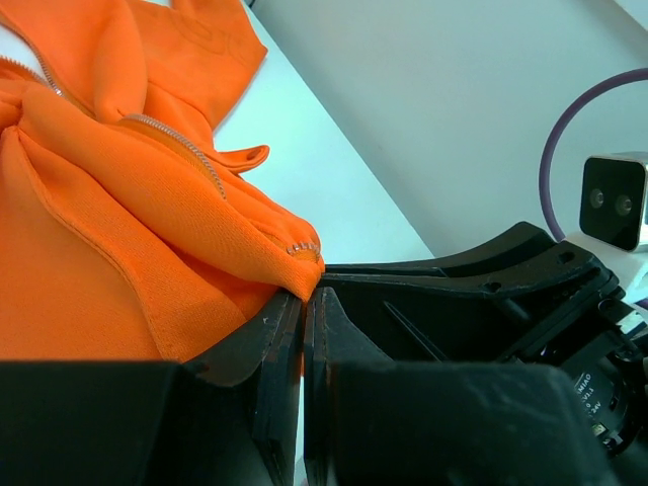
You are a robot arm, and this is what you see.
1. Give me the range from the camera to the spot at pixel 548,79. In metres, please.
That's 0.614 m.
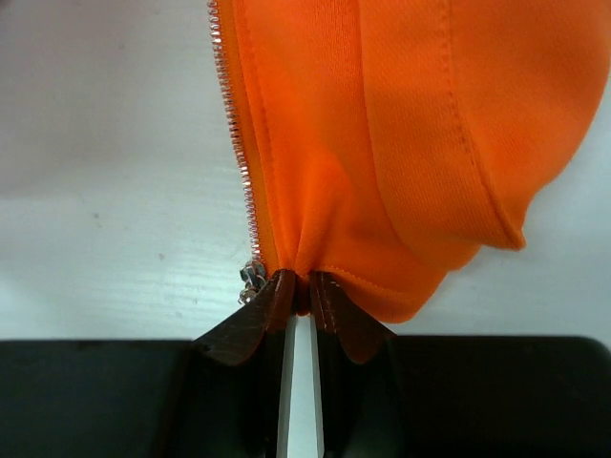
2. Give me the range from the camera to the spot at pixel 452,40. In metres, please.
That's 0.104 m.
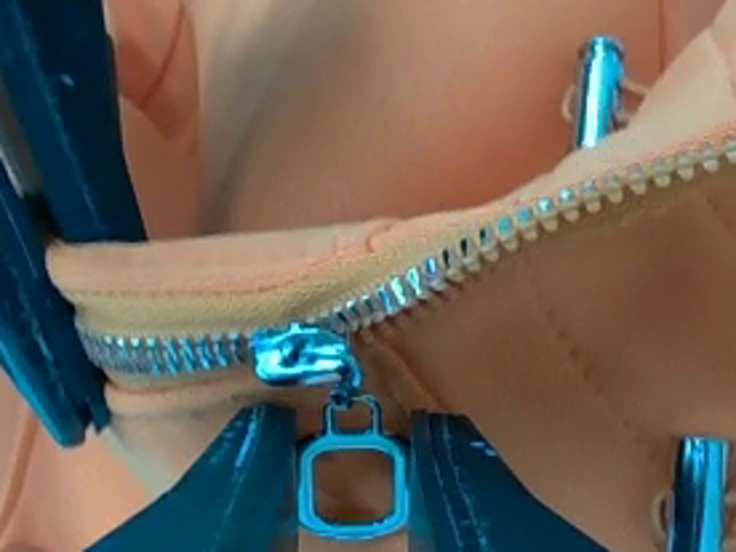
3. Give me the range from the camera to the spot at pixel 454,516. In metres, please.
That's 0.101 m.
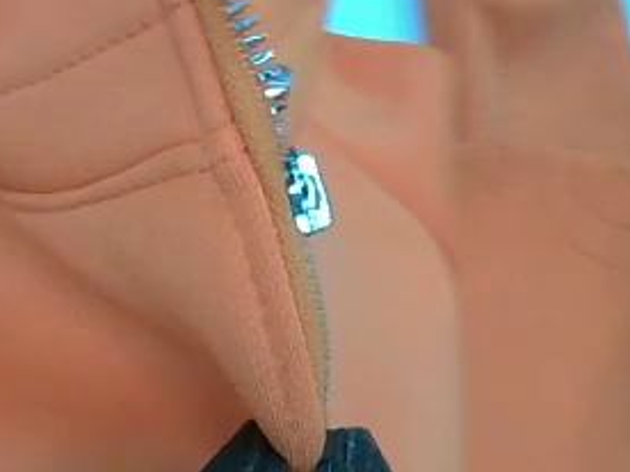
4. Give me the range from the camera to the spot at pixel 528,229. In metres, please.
That's 0.410 m.
